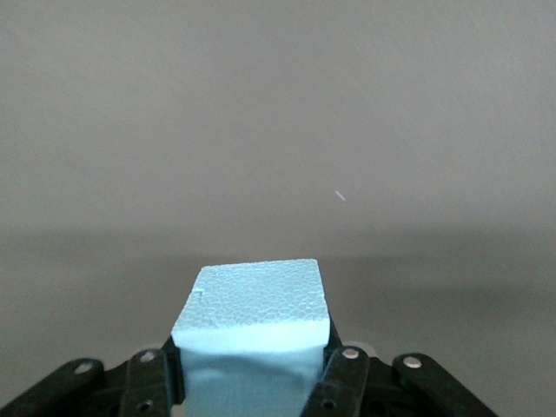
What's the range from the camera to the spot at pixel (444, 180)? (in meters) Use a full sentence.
Along the camera's viewing axis, the spot at pixel (444, 180) is 0.294 meters out.

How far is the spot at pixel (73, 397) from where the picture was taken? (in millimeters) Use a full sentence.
Seen from the camera, the spot at pixel (73, 397) lies at a depth of 97 millimeters.

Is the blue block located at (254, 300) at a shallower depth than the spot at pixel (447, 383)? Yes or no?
no

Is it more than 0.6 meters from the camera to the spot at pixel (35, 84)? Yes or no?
no

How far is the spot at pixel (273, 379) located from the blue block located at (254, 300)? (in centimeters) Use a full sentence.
The distance from the spot at pixel (273, 379) to the blue block located at (254, 300) is 3.0 centimeters.

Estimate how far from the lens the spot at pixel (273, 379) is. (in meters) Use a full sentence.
Along the camera's viewing axis, the spot at pixel (273, 379) is 0.124 meters out.

